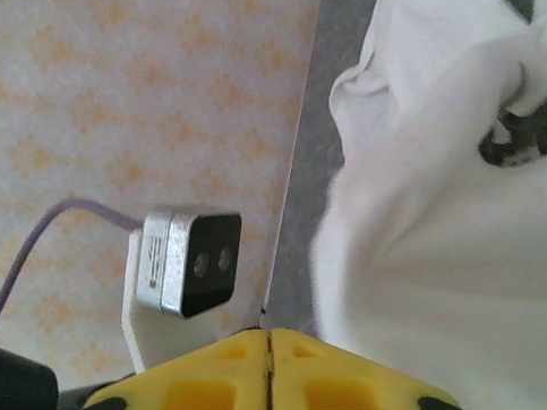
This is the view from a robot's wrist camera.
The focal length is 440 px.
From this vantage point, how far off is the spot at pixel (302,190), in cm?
59.2 cm
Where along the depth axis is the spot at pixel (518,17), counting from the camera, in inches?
11.1 in
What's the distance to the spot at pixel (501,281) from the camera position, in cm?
22.9 cm
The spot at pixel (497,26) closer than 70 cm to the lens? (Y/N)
Y
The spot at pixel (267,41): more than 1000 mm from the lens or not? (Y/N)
N
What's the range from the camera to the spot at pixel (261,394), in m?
0.067 m
